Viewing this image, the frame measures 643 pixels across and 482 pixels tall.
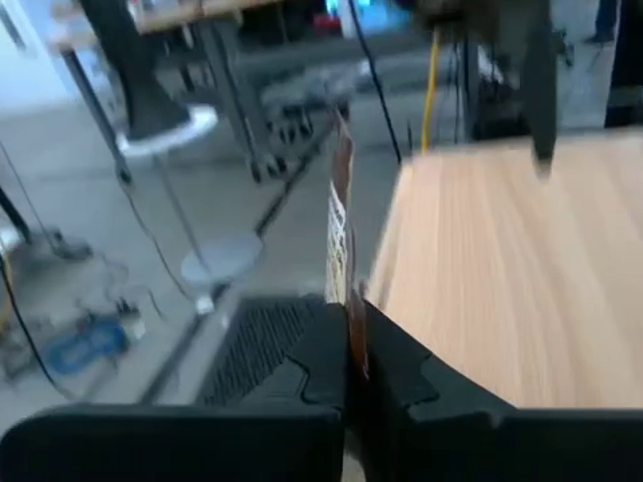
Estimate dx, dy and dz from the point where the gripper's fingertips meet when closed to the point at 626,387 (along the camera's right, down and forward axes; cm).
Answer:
(12.8, 4.5, 8.4)

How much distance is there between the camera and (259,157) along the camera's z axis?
103.59 inches

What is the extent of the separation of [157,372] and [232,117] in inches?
60.58

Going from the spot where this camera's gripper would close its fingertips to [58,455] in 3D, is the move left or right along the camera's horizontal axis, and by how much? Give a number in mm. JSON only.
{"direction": "left", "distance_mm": 30}

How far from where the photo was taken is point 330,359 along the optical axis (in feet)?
0.238

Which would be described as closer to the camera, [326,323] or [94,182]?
[326,323]

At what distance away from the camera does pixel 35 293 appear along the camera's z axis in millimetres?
2119

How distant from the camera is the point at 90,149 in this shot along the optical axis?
13.104 feet

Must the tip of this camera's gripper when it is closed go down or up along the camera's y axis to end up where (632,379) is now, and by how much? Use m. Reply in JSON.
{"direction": "down", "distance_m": 0.042}

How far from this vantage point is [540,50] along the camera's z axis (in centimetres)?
15.5

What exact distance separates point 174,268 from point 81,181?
6.132 feet

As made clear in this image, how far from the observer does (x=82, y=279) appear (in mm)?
2144

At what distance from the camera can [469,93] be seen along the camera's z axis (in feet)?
6.439

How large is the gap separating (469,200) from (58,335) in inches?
76.84

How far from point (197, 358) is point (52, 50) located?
222.8 centimetres

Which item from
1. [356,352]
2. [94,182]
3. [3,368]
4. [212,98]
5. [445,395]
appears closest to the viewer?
[445,395]

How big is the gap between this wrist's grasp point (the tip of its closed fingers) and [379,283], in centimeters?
19.4

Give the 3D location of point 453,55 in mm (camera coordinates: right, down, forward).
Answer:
(593, -835, 1972)

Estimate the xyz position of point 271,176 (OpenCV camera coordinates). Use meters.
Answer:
(-0.311, -0.398, 2.668)

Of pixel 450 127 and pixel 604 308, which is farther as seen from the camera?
pixel 450 127

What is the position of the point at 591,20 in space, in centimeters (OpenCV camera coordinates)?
(199.0, -162.6, 324.7)

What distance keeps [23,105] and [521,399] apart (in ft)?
18.745

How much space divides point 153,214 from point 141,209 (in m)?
0.166

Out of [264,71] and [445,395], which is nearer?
[445,395]

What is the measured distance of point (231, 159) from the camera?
3028 mm

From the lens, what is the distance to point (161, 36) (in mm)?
3142

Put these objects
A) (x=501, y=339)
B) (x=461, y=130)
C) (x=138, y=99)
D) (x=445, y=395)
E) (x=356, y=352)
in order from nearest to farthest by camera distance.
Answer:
1. (x=445, y=395)
2. (x=356, y=352)
3. (x=501, y=339)
4. (x=138, y=99)
5. (x=461, y=130)
